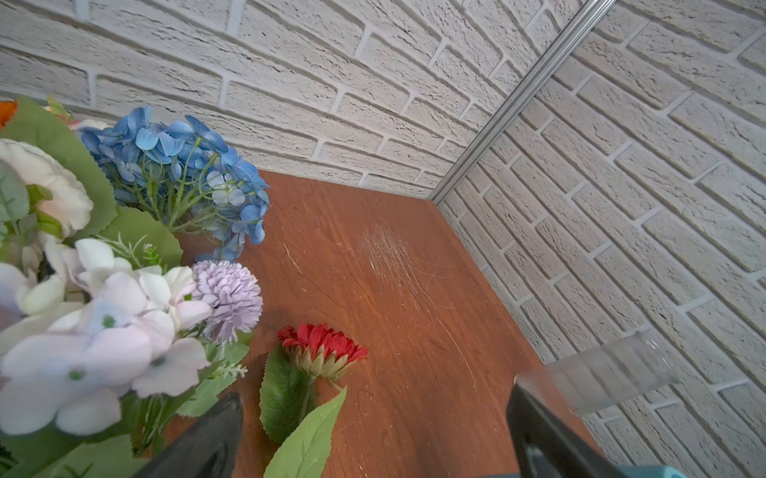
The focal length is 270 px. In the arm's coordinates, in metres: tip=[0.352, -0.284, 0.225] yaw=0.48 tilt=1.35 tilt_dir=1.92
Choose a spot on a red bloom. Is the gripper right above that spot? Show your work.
Red bloom: pixel (320, 351)
Where the gripper would land: below the image
Error right in the image ≈ 0.026 m
Error up in the image ≈ 0.098 m
Image right, in the arm's axes = (cos(yaw), sin(yaw)) = (cos(0.48), sin(0.48)) = (0.887, 0.462)
Image up, in the arm's axes = (-sin(yaw), cos(yaw)) = (-0.462, 0.887)
Move = error right × image right + error up × image up = 0.026 × (0.887, 0.462) + 0.098 × (-0.462, 0.887) = (-0.022, 0.099) m
Goal = tip + move = (0.352, -0.284) + (-0.022, 0.099) = (0.330, -0.185) m
Distance to move = √((-0.022)² + 0.099²) = 0.101 m
Lined up (within 0.02 m)? 0.101 ≥ 0.02, so no
